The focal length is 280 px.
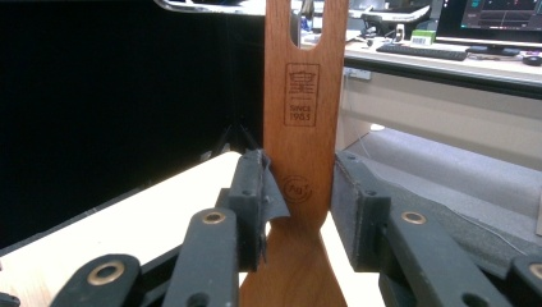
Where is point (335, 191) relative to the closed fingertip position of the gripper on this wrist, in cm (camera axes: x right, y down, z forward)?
(1.4, 0.7, -1.6)

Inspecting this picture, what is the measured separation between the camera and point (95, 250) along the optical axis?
0.490 meters

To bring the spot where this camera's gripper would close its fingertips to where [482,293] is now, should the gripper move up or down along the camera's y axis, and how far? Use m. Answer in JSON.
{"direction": "down", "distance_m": 0.018}

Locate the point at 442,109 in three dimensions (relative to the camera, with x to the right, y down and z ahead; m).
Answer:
(0.947, -0.241, 1.517)

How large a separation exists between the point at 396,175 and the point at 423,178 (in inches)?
7.13

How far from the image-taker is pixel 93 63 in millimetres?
1010

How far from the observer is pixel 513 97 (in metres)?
1.322

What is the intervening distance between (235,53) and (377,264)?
1603mm

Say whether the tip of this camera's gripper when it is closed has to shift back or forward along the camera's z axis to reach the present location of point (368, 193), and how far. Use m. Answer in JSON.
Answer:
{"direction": "back", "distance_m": 0.036}

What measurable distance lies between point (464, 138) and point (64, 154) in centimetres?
189.8

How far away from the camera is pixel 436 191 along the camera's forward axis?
6.035 feet

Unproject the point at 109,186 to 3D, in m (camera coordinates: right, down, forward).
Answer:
(-0.708, 0.145, 1.215)

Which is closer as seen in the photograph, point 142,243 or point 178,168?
point 142,243

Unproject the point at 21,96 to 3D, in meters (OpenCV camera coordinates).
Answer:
(-0.792, -0.180, 0.876)

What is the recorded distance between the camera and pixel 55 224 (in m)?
1.084

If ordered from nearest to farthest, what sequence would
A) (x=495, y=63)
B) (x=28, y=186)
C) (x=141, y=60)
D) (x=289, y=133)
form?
(x=289, y=133), (x=28, y=186), (x=141, y=60), (x=495, y=63)

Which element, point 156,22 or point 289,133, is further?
point 156,22

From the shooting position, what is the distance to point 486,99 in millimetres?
1384

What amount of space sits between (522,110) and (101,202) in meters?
1.995

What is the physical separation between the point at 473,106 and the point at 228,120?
4.402 ft

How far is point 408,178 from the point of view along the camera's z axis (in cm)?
195.7

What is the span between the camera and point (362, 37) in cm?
208.7

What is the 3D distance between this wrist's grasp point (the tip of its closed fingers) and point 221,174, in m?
0.596

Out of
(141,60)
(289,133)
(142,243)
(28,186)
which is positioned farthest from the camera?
(141,60)

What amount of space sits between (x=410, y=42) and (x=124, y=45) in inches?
70.12

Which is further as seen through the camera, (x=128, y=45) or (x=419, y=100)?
(x=419, y=100)

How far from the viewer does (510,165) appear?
2.096 metres
